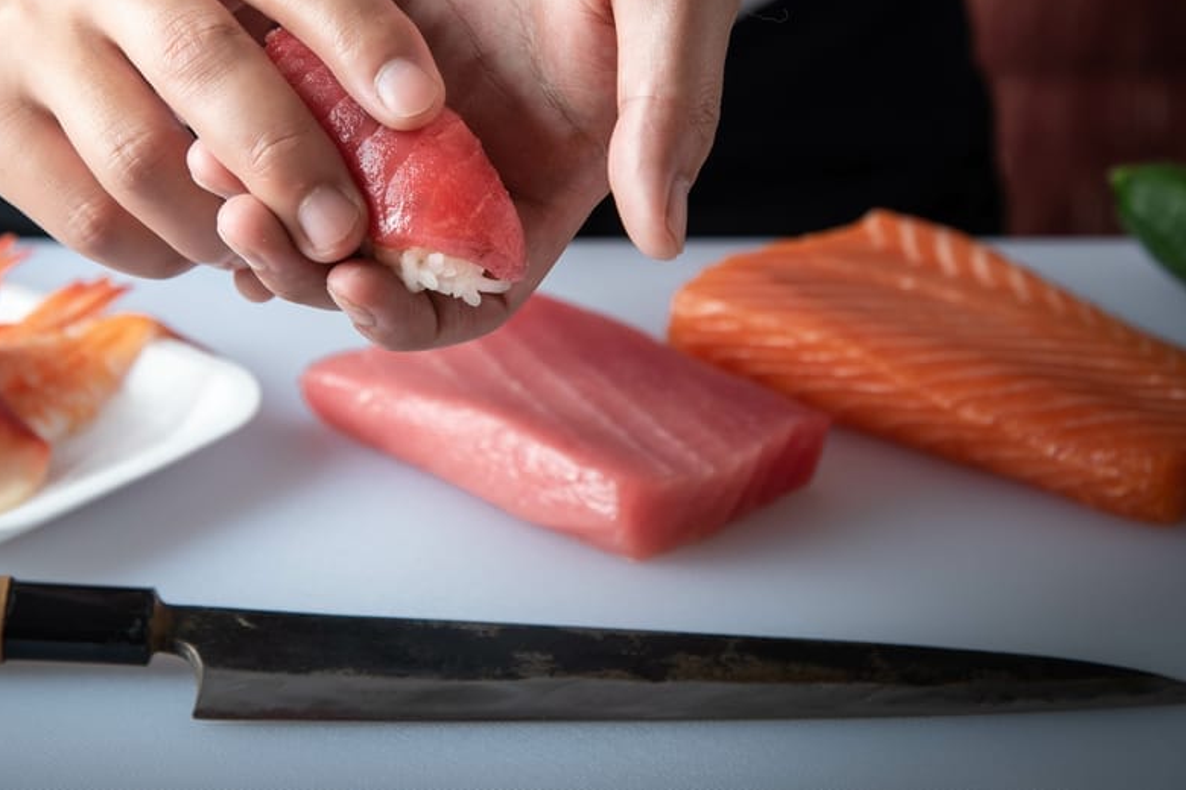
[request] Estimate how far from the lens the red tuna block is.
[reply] It's roughly 26.7 inches from the lens.
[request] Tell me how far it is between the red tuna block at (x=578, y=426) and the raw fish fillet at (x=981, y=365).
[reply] Approximately 4.8 inches.
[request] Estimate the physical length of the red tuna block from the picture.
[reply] Probably 5.7 inches.
